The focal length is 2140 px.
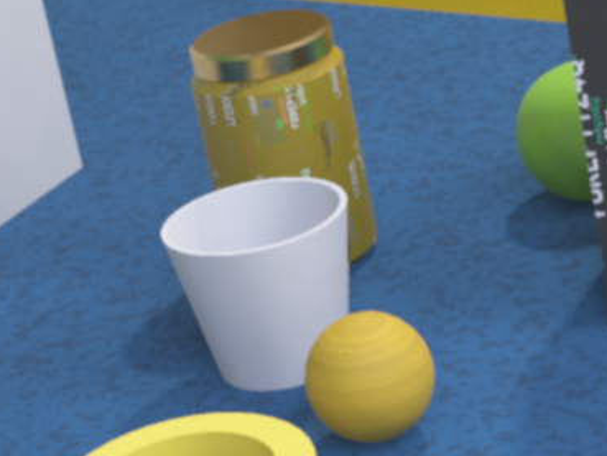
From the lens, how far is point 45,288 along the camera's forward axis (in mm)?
1176

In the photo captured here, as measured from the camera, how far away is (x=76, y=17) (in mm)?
1682

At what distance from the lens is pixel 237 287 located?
0.977 m

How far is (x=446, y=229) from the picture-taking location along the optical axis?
114.5cm

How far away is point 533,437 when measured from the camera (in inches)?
36.17

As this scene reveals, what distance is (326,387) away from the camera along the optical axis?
0.916m

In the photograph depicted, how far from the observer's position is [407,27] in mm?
1491

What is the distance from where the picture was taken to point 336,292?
1000mm
